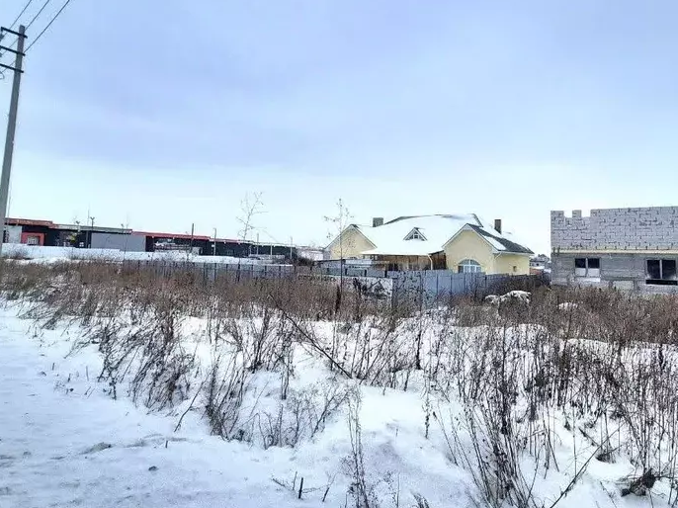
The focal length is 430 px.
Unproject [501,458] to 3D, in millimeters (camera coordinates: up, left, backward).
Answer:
(-1341, -1082, -2809)

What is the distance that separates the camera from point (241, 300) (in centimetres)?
882

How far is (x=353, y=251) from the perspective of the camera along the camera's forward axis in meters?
36.0

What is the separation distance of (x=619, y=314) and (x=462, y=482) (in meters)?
7.52

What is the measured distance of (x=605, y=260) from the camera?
25.8m

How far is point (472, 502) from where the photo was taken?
2.68m

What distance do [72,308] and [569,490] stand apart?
8.53 m

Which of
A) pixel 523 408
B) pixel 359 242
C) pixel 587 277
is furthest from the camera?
pixel 359 242

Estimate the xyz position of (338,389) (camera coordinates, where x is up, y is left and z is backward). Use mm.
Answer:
(-1395, -20, -4491)

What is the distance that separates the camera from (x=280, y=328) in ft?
20.0

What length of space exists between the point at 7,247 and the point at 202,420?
3863 cm

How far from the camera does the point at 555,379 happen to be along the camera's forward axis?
4.62 m

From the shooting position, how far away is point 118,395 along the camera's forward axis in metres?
4.27

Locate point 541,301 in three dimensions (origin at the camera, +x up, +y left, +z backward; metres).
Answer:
(-1.29, -5.44, -11.15)

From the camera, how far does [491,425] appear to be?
3.29 meters

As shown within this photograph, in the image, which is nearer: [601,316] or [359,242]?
[601,316]

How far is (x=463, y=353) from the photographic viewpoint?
225 inches

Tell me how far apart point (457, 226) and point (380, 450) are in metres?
32.0

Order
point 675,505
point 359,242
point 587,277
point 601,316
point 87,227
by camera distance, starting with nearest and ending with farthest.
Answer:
1. point 675,505
2. point 601,316
3. point 587,277
4. point 359,242
5. point 87,227

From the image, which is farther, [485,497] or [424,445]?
[424,445]

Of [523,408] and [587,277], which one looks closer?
[523,408]

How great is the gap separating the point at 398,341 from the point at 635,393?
3073 mm

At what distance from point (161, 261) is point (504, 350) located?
1672cm
